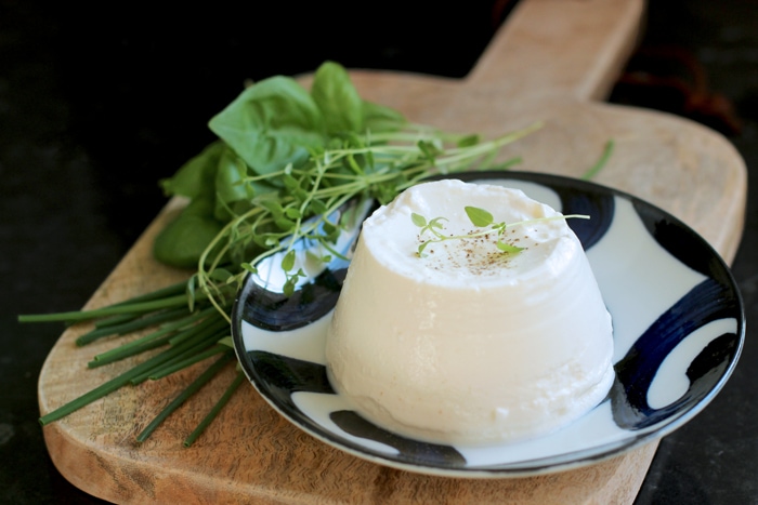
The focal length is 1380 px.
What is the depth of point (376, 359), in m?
0.478
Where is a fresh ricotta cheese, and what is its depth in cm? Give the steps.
Pixel: (469, 322)
Edge pixels: (339, 301), (612, 344)
Span in the image = √((612 − 339)² + (344 − 301)²) = 276 px
True span ≈ 9.4 cm
Depth = focal length × true span / span in the image = 1380 × 9.4 / 276 = 47.0 cm
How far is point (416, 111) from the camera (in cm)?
72.8
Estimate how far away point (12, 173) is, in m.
0.767
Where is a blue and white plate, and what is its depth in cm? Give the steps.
Pixel: (639, 302)
Edge pixels: (253, 384), (743, 310)
Span in the image = √((743 − 253)² + (384 − 310)²) = 496 px
True span ≈ 18.0 cm
Depth = focal length × true span / span in the image = 1380 × 18.0 / 496 = 50.1 cm
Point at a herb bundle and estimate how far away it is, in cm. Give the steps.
Pixel: (262, 217)
Edge pixels: (41, 421), (392, 109)
Span in the image = √((392 − 41)² + (421 − 109)²) = 470 px
True span ≈ 19.7 cm
Depth = focal length × true span / span in the image = 1380 × 19.7 / 470 = 57.8 cm
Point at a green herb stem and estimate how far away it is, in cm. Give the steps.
Pixel: (107, 311)
Edge pixels: (18, 320), (185, 301)
Span in the image = √((185 − 18)² + (320 − 301)²) = 168 px
True span ≈ 6.8 cm
Depth = focal length × true span / span in the image = 1380 × 6.8 / 168 = 55.9 cm
